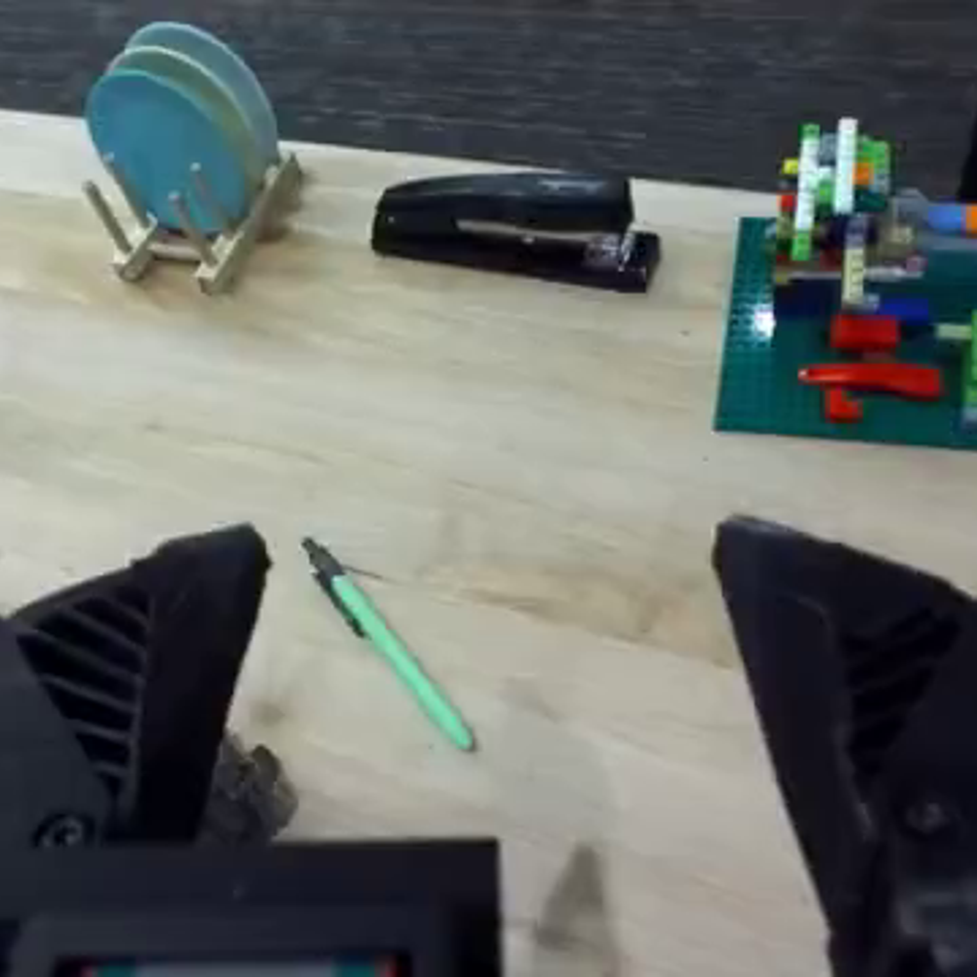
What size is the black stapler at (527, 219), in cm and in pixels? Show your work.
Actual size ≈ 17.3 cm
Opposite edges: (383, 197), (659, 240)
Size in the image = √((659 − 383)² + (240 − 197)²) = 279 px
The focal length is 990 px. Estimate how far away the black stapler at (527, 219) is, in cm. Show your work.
Depth = focal length × actual size ÷ size in the image = 990 × 17.3 ÷ 279 = 61.4 cm
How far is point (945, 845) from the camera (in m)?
0.104
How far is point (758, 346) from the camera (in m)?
0.548
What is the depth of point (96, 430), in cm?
60.2
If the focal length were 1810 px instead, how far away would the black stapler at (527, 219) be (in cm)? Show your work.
Depth = focal length × actual size ÷ size in the image = 1810 × 17.3 ÷ 279 = 112.2 cm
